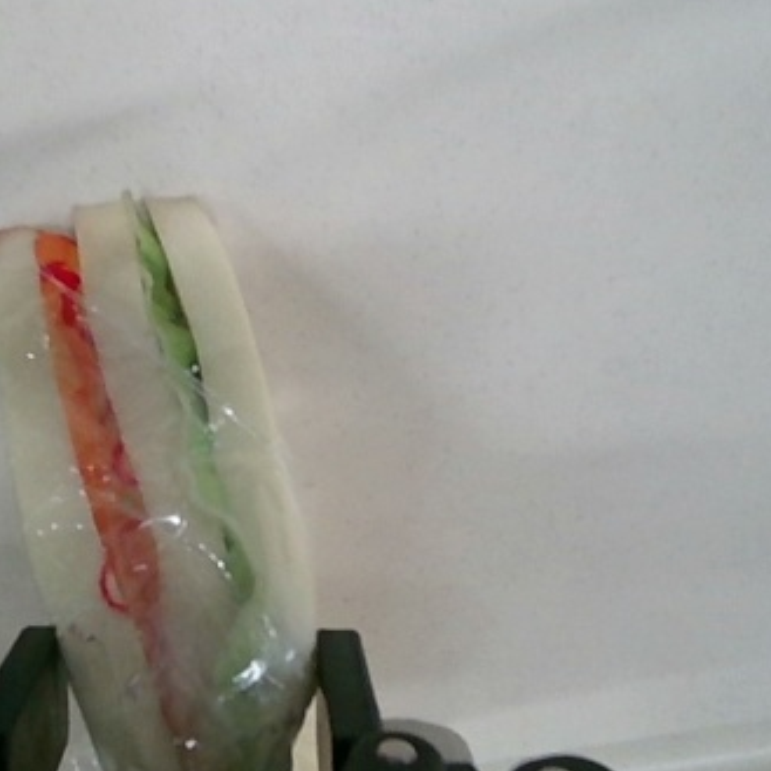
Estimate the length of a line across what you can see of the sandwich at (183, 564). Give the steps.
Real size ≈ 4.4 cm
Endpoints: (43, 590), (306, 543)
Size in the image = sqrt((306 - 43)^2 + (590 - 543)^2) = 267 px
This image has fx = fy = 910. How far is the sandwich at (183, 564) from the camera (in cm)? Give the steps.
Distance = focal length * real size / size in the image = 910 * 4.4 / 267 = 15.0 cm
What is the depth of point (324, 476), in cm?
21.2
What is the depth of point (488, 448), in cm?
20.9
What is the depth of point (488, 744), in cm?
23.5
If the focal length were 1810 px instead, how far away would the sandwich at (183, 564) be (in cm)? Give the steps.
Distance = focal length * real size / size in the image = 1810 * 4.4 / 267 = 29.8 cm
